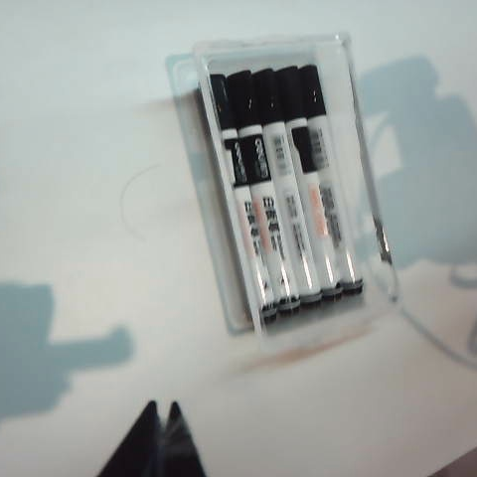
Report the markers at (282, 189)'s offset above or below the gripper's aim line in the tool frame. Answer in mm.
21 millimeters down.
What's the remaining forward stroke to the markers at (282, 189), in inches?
About 7.0 inches.
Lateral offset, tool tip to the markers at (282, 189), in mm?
52 millimeters to the right.
